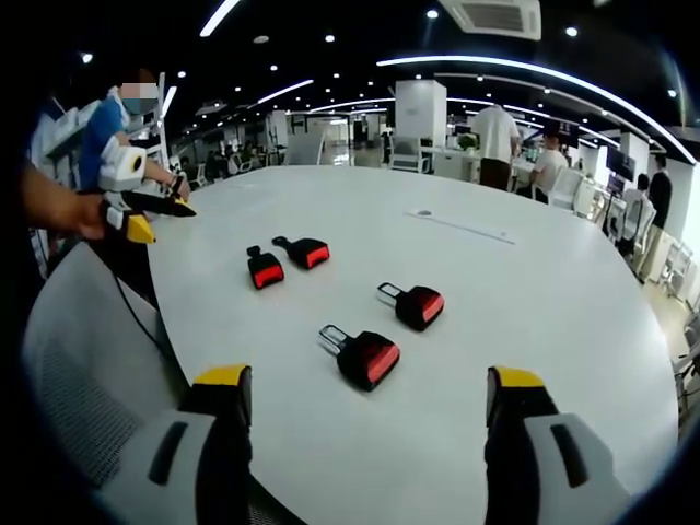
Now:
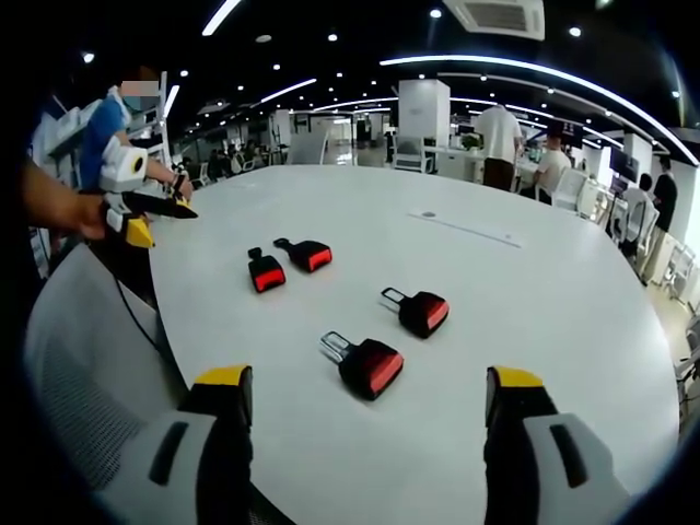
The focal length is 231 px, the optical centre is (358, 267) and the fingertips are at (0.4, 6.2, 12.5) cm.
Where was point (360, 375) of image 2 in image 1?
[358, 367]
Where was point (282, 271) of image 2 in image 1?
[281, 268]
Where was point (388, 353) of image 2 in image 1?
[385, 345]
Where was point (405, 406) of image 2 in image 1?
[402, 397]
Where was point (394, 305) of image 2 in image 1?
[390, 300]
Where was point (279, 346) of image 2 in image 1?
[278, 340]
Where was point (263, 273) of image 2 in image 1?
[261, 270]
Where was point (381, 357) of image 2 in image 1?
[378, 348]
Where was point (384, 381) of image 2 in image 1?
[381, 371]
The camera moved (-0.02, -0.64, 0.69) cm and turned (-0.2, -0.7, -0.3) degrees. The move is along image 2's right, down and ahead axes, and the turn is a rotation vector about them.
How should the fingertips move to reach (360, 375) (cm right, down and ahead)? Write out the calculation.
In image 1: (358, 367)
Lens distortion: small
Corrected for the turn = (358, 367) rotated by (0.2, 0.7, 0.3) degrees = (360, 366)
Disparity in y = 366 - 375 = -9 px, too small to triangulate
Depth: about 18.8 cm
Right of the camera: about 0.2 cm
Down from the camera: about 9.6 cm
Offset = (right, down, depth) - fingertips = (0.2, 9.6, 18.8) - (0.4, 6.2, 12.5) = (-0.2, 3.4, 6.3) cm
Is that point where the fingertips would close? no
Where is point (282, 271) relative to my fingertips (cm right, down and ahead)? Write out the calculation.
In image 1: (281, 268)
Lens distortion: small
Corrected for the turn = (281, 268) rotated by (0.2, 0.7, 0.3) degrees = (284, 267)
Disparity in y = 267 - 271 = -4 px, too small to triangulate
Depth: about 33.1 cm
Right of the camera: about -11.3 cm
Down from the camera: about 0.7 cm
Offset = (right, down, depth) - fingertips = (-11.3, 0.7, 33.1) - (0.4, 6.2, 12.5) = (-11.7, -5.5, 20.6) cm
Is that point where the fingertips would close? no
